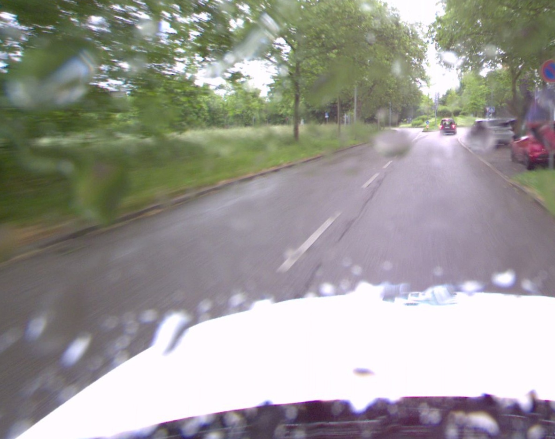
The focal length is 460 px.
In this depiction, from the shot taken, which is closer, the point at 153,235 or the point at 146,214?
the point at 153,235

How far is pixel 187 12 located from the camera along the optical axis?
46.5 feet

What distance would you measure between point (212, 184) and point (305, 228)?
530cm

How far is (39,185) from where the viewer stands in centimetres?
1141

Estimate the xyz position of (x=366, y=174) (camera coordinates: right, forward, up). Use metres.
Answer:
(2.58, 13.34, 1.22)

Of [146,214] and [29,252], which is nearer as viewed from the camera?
[29,252]

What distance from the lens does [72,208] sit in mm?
8466

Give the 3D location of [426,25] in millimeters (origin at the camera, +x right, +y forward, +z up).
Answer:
(8379, 24135, 10968)

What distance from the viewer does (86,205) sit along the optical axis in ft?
27.8

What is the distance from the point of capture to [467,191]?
9097mm

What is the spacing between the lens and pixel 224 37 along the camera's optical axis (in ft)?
52.5

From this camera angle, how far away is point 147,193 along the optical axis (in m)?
9.97

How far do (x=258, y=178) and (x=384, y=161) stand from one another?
18.4ft

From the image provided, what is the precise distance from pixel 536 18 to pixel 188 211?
1900 cm

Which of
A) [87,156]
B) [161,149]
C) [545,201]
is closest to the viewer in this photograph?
[545,201]

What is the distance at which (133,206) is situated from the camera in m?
9.04

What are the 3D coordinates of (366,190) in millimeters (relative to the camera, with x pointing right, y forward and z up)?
(1966, 10128, 577)

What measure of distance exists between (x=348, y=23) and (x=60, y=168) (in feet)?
57.9

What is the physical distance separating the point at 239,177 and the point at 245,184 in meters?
0.37

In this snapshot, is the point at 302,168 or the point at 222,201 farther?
the point at 302,168

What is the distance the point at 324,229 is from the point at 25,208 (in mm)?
4862

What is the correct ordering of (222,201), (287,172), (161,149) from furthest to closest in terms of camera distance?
(161,149), (287,172), (222,201)

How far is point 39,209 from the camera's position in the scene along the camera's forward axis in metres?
8.63
